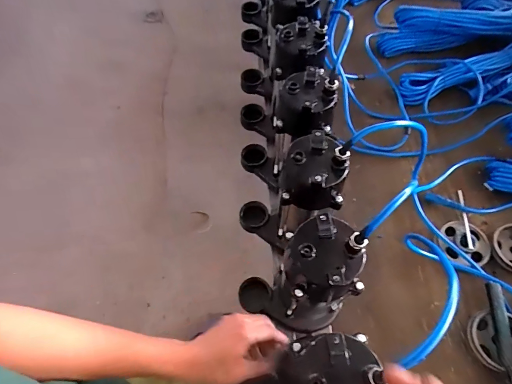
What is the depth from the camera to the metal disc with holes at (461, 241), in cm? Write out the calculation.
Edge pixels: (437, 242), (490, 243)
Real size parallel to the image plane: about 9.6 cm
Size in pixels = sqrt((490 - 437)^2 + (243 - 242)^2) = 53 px
Focal length: about 330 px
Distance = focal length * real size / size in pixels = 330 * 9.6 / 53 = 59.8 cm
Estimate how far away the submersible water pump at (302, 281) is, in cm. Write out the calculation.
Edge pixels: (251, 312), (343, 221)
Real size parallel to the image plane: about 18.0 cm
Size in pixels = sqrt((343 - 251)^2 + (312 - 221)^2) = 129 px
Distance = focal length * real size / size in pixels = 330 * 18.0 / 129 = 46.0 cm
